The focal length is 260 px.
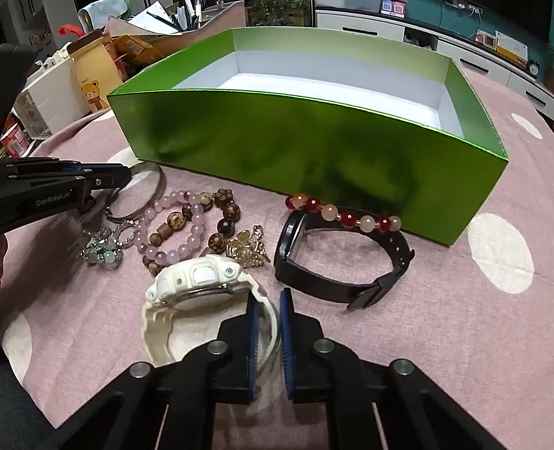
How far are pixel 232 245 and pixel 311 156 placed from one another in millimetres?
66

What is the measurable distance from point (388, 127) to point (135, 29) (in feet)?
1.506

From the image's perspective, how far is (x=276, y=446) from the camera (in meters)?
0.086

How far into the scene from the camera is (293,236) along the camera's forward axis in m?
0.120

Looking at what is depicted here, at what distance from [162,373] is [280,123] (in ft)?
0.404

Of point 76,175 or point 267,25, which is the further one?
point 267,25

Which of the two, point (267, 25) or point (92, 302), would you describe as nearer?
point (92, 302)

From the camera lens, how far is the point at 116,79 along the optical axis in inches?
11.94

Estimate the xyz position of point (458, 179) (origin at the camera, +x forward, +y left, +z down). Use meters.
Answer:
(0.104, -0.090, -0.023)

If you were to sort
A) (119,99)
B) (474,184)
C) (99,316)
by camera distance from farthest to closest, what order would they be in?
(119,99) > (99,316) > (474,184)

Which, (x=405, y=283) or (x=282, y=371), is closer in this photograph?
(x=282, y=371)

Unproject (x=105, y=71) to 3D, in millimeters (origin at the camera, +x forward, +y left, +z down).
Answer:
(279, 260, -238)

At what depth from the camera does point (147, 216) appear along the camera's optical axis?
168 millimetres

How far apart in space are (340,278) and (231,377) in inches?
3.44

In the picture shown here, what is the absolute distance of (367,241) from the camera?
14.9cm

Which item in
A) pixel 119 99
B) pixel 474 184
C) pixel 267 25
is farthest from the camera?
pixel 267 25

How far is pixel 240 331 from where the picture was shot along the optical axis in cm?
8.7

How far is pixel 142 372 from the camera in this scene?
0.199 feet

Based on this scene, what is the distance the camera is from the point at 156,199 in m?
0.183

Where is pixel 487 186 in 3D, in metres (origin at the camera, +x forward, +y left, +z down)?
(0.096, -0.106, -0.020)

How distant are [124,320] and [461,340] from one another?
19.5 cm

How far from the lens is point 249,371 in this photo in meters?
0.069

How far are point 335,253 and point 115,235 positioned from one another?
15.2cm
